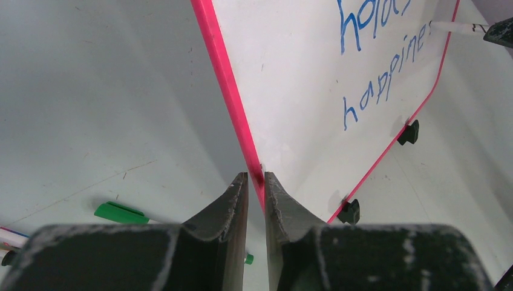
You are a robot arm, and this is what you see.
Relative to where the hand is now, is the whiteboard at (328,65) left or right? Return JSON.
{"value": "right"}
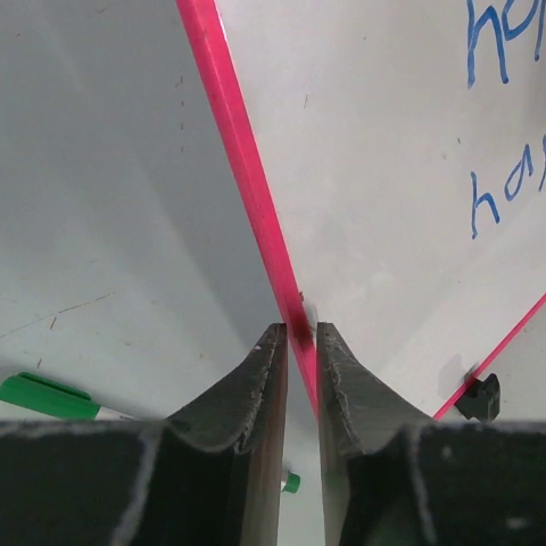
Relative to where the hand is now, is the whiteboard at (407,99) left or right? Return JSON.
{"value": "right"}
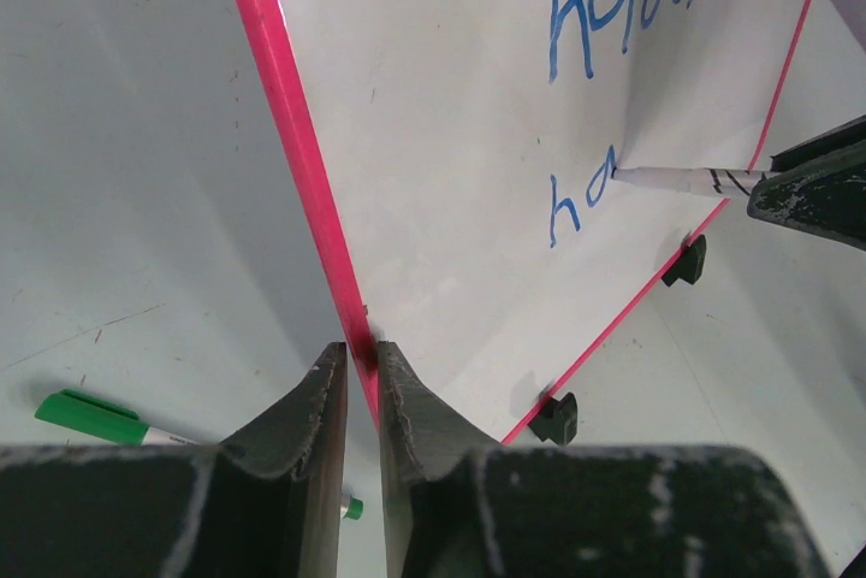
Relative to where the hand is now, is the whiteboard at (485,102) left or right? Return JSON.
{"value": "right"}
